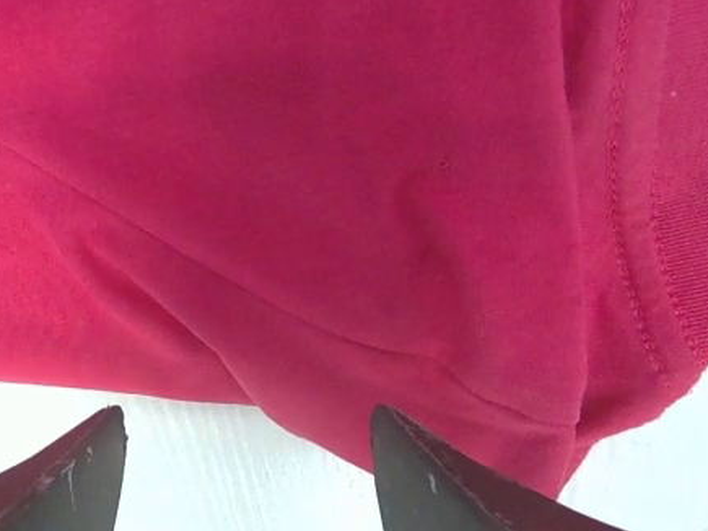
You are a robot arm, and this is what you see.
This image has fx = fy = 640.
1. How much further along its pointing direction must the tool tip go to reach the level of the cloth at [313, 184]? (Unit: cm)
4.6 cm from the fingertips.
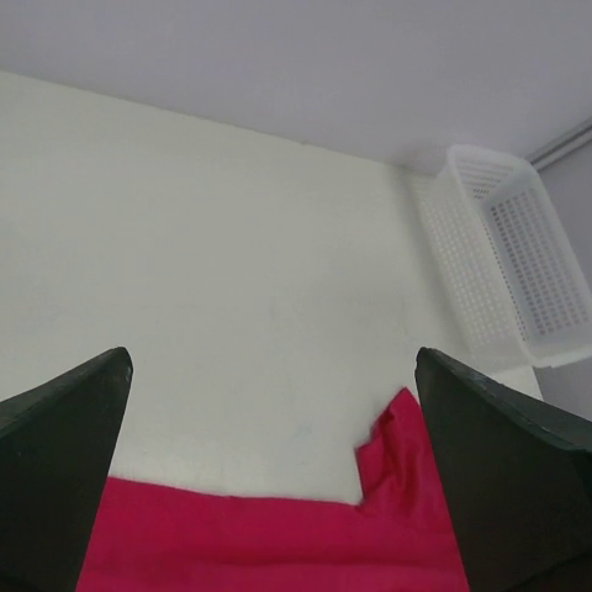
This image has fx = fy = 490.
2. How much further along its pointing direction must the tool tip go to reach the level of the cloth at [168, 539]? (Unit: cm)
2.1 cm from the fingertips.
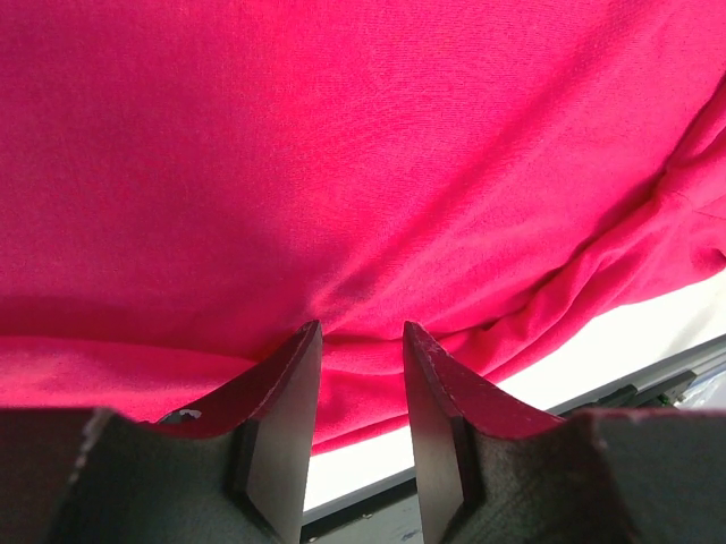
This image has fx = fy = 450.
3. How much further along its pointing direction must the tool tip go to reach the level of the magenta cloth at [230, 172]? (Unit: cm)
0.9 cm from the fingertips.
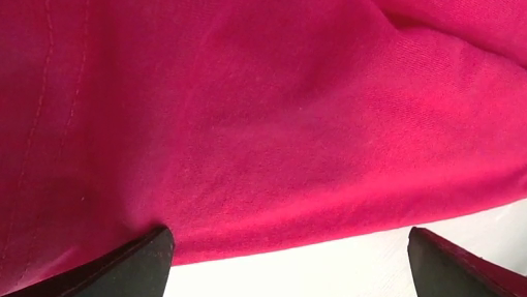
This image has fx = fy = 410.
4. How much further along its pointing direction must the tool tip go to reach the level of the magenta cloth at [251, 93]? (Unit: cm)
1.5 cm from the fingertips.
